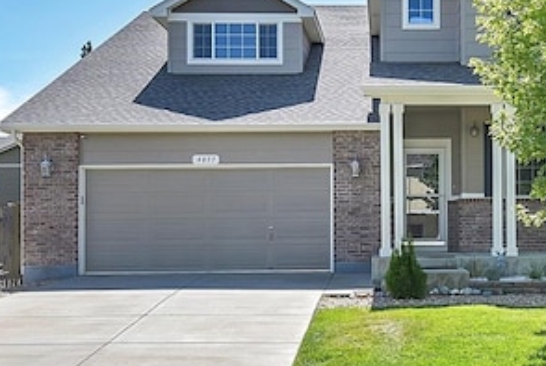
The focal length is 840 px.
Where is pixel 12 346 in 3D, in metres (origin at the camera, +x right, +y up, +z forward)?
(-3.00, -1.91, 10.31)

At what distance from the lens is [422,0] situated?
1717cm

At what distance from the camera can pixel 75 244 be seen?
1812 centimetres

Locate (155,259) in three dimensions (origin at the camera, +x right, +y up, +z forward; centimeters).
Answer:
(-242, -160, 1812)

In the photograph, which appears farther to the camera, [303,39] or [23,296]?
[303,39]

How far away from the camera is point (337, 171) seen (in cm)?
1731

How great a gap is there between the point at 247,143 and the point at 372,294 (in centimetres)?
565

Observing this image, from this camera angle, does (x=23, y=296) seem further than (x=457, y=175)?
No

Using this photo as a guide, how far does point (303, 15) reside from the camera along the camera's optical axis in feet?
63.2

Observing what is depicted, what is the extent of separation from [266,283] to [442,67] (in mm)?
5441

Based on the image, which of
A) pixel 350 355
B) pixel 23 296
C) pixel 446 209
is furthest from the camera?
pixel 446 209

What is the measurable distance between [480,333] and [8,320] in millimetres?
6476

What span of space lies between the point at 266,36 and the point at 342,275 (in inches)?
242

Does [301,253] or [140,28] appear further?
[140,28]

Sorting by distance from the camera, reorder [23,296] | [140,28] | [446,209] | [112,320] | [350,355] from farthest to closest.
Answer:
[140,28] → [446,209] → [23,296] → [112,320] → [350,355]

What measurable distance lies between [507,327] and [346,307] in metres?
3.00

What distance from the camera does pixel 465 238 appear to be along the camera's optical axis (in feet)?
52.0

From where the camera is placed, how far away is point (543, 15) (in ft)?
27.2

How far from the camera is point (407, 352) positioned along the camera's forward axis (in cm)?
854

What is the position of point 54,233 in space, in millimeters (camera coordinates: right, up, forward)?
(-4422, -1039, 18104)

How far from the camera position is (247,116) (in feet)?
57.8

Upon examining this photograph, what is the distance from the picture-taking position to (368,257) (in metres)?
17.2

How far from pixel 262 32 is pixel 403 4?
3.83 metres
